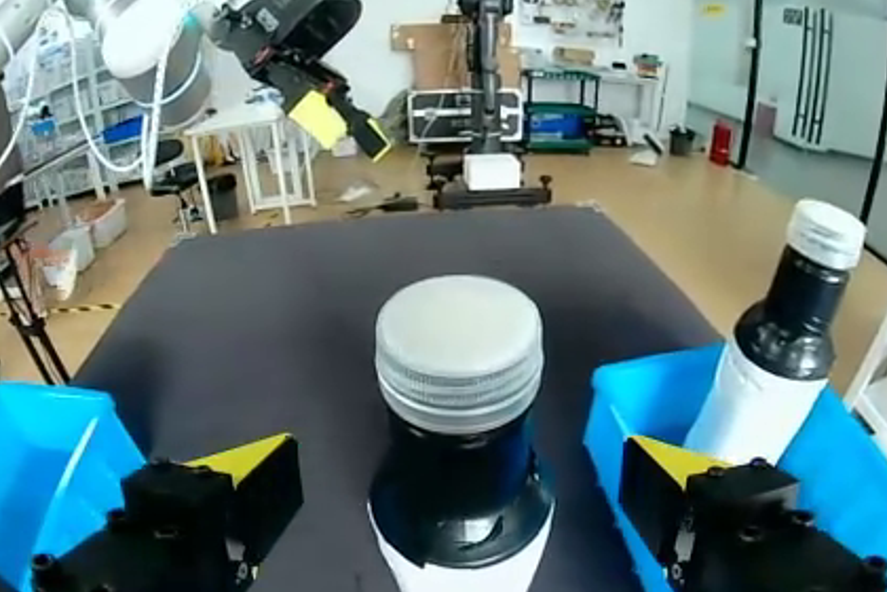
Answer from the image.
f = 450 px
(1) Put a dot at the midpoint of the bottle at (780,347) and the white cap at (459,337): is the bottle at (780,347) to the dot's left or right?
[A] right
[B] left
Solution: A
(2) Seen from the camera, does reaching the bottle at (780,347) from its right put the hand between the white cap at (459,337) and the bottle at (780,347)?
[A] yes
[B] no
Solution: B
